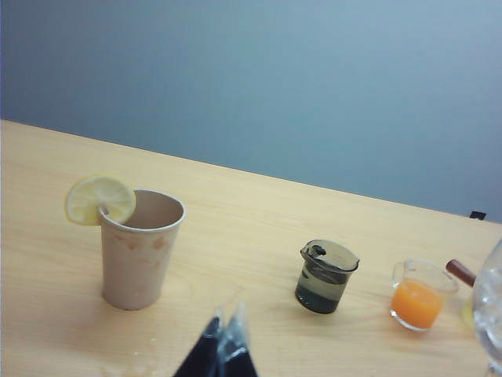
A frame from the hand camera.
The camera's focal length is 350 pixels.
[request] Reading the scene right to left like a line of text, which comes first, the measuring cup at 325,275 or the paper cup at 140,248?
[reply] The measuring cup
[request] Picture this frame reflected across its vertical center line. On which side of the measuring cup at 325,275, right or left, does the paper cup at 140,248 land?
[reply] Right
